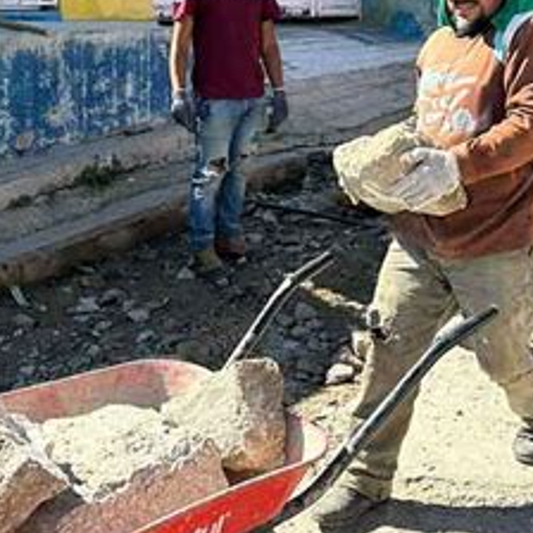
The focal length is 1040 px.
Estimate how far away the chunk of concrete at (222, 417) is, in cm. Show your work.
Opposite edges: (162, 411), (286, 411)
True size ≈ 31.3 cm
Apparent size = 286 − 162 = 124 px
Distance from the camera = focal length × true size / apparent size = 1040 × 31.3 / 124 = 262.5 cm
